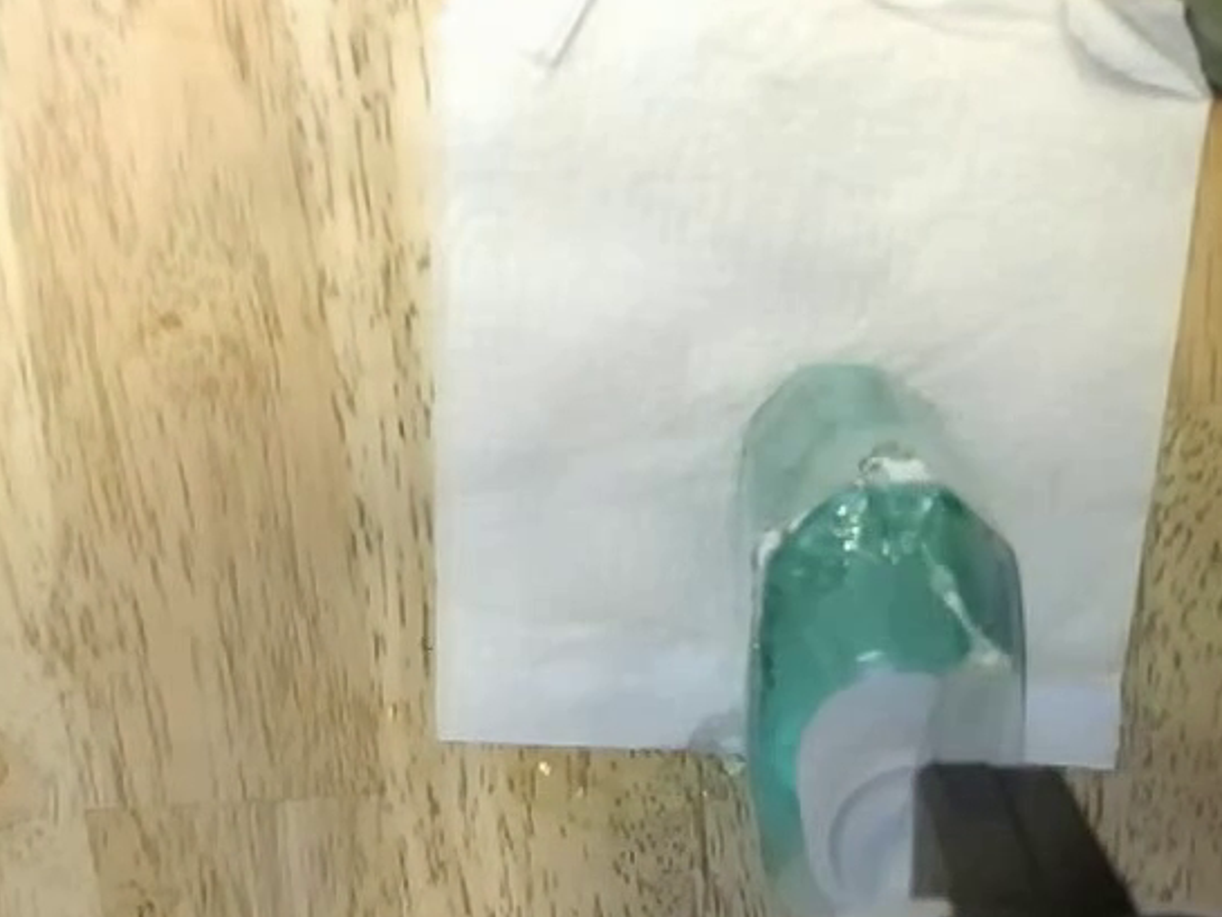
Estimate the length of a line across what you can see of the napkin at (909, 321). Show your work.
Actual size ≈ 14.3 cm
Endpoints: (434, 304), (1176, 332)
Apparent size = sqrt((1176 - 434)^2 + (332 - 304)^2) = 743 px
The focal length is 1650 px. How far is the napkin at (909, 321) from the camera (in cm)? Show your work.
Depth = focal length * actual size / apparent size = 1650 * 14.3 / 743 = 31.8 cm
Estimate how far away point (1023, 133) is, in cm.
30.5
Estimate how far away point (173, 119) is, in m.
0.303
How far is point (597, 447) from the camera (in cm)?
32.5
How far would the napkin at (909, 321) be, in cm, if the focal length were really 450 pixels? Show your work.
Depth = focal length * actual size / apparent size = 450 * 14.3 / 743 = 8.7 cm
